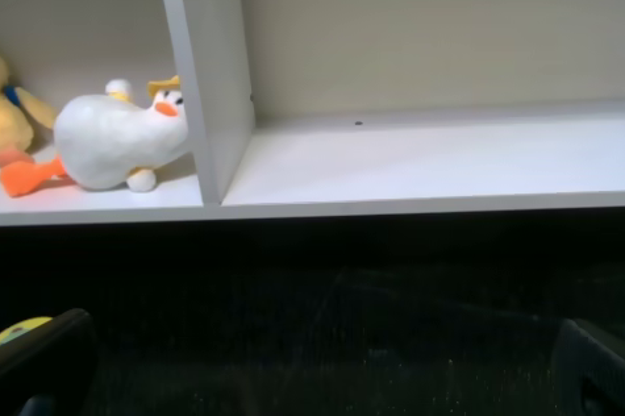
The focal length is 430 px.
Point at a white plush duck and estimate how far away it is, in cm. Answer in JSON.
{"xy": [121, 140], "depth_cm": 33.0}
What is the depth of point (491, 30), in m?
0.44
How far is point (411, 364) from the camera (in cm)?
29.0
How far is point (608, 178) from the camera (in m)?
0.32
